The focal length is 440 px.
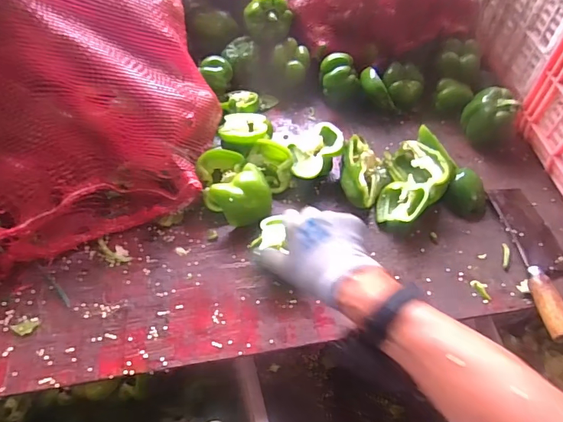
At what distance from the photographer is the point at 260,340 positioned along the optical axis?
1.766 ft

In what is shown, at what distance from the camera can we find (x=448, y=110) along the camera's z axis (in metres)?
0.798

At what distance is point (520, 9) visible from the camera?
0.790m

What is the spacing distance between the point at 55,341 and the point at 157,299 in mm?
124

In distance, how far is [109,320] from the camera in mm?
540

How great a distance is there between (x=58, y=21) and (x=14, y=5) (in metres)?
0.046

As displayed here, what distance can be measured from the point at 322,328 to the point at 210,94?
371 millimetres

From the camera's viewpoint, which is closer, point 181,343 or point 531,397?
point 531,397

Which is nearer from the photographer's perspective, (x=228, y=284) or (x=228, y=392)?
(x=228, y=284)

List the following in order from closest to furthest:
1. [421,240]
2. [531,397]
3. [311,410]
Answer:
[531,397] → [421,240] → [311,410]

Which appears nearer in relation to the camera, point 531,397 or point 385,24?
point 531,397

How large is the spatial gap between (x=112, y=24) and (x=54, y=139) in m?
0.170

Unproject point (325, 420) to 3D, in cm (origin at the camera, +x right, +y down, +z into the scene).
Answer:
(8.2, 39.0, 82.0)

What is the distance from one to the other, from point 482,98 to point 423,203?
0.832 ft

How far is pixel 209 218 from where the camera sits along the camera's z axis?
0.657m

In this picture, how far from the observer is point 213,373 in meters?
0.735

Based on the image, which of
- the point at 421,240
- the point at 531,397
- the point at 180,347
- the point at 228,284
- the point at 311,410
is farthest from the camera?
the point at 311,410

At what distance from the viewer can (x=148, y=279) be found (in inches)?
22.78

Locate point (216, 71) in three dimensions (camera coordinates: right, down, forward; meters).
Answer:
(-0.110, -0.238, 0.750)

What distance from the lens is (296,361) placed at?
0.860m

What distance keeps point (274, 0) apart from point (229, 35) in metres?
0.138

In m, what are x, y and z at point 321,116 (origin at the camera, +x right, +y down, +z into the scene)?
(0.073, -0.172, 0.799)

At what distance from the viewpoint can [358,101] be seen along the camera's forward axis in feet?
2.607
